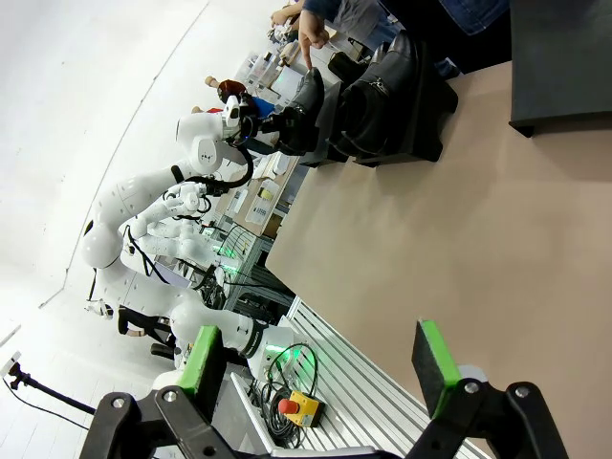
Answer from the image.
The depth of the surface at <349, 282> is 703 mm.
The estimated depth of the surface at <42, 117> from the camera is 2721 mm.
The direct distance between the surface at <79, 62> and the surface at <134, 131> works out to 1045 mm.
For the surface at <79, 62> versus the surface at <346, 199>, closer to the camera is the surface at <346, 199>.
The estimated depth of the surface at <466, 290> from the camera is 435 mm.
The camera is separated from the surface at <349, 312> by 657 mm.
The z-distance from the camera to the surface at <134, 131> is 3109 mm.
